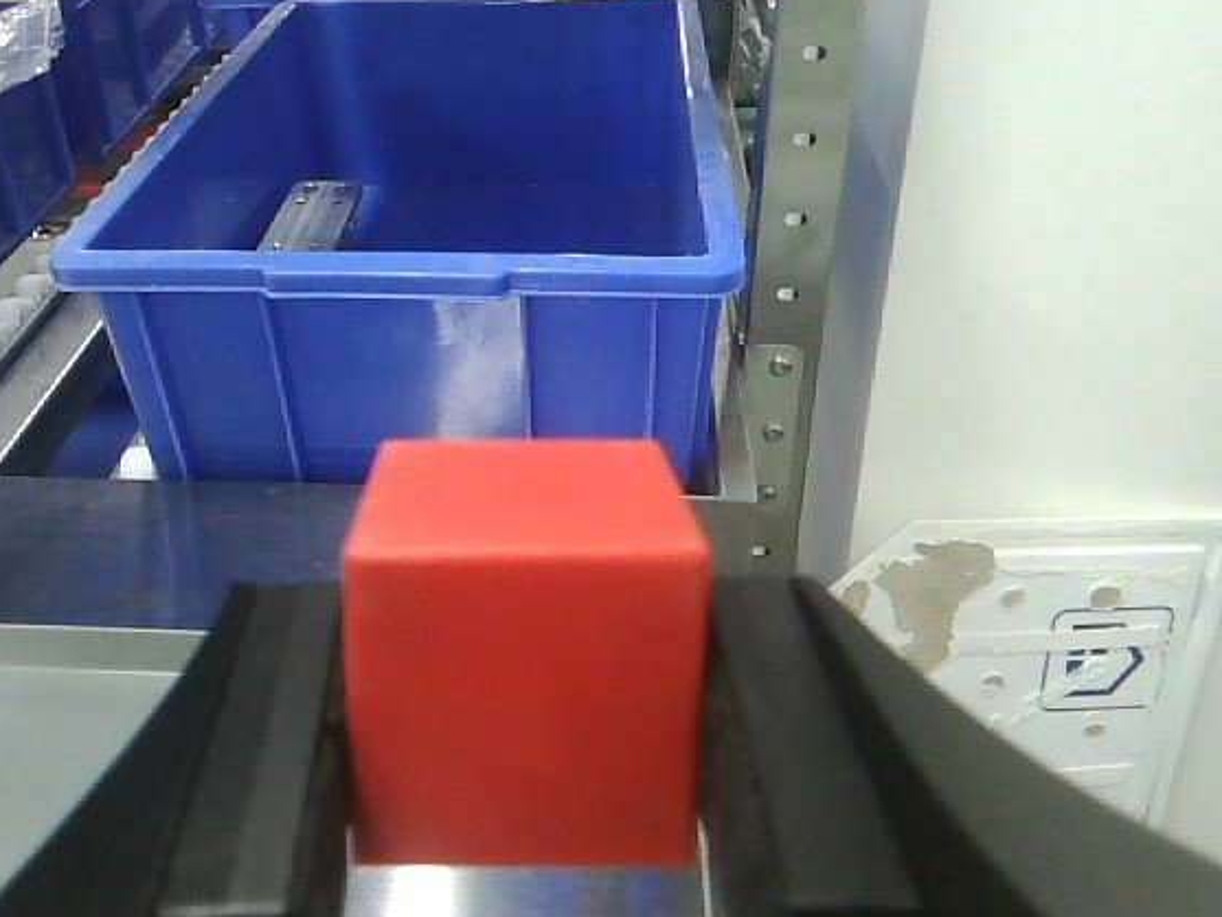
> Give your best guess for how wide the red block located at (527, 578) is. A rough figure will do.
3 centimeters
